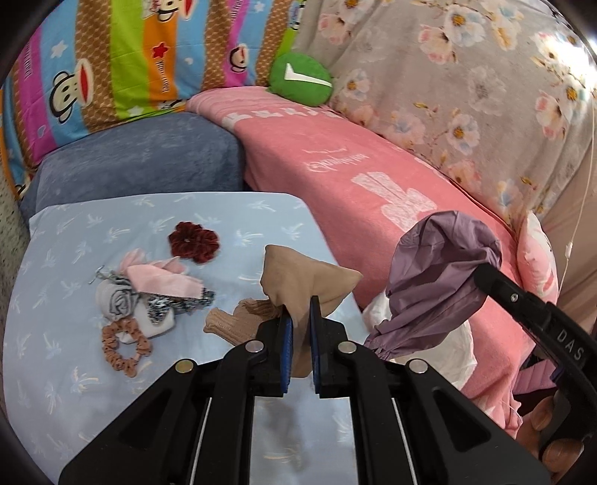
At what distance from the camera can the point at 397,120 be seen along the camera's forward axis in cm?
90.6

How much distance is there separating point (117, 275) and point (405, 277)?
1.092 ft

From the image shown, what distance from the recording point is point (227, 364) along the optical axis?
0.219ft

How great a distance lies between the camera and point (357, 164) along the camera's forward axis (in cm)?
64.5

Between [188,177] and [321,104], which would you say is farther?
[321,104]

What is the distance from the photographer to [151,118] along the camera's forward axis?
676 mm

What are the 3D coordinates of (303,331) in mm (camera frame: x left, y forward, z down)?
(0, 115, 46)

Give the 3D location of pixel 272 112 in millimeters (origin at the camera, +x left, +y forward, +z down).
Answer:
(120, 776, -505)

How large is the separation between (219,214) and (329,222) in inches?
10.23

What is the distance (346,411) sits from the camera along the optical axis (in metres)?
0.24

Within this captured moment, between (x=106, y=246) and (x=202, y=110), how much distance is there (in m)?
0.72

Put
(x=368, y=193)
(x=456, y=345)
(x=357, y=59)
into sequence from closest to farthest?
1. (x=456, y=345)
2. (x=368, y=193)
3. (x=357, y=59)

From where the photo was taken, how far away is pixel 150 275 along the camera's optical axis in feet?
0.75

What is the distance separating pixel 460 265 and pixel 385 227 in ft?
1.11

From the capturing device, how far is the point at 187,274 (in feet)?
1.02

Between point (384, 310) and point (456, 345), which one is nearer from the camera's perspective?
point (384, 310)

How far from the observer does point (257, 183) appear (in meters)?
0.70

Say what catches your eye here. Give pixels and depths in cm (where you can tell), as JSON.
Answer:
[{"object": "pale blue palm-print table cover", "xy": [55, 372]}, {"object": "dark red scrunchie", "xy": [193, 242], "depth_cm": 32.4}, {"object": "brown scrunchie", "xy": [125, 345], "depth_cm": 20.8}]
